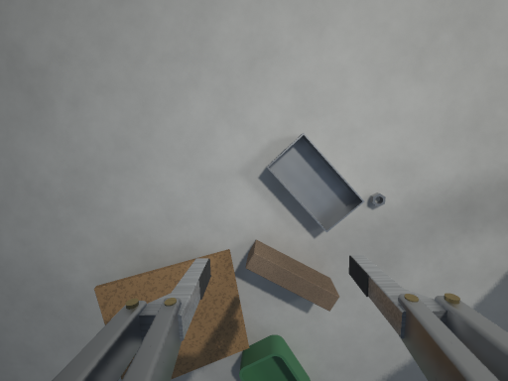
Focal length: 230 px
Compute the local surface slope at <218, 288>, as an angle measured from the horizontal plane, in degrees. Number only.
20
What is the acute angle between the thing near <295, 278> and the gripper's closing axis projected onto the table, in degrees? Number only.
29
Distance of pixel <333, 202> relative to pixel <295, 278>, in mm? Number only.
113
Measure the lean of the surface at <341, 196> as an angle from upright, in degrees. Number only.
90
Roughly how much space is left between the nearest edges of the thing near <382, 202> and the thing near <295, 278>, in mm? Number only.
122
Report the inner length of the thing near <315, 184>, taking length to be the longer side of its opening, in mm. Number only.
113
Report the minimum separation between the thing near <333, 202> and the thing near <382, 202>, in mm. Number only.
17
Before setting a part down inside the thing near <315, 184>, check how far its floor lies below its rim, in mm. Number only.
22
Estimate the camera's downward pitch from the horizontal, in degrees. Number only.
80
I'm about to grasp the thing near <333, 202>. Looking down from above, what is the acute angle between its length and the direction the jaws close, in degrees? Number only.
49
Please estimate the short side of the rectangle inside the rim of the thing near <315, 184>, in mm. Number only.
59
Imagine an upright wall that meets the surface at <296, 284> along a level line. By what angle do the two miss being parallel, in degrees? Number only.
90
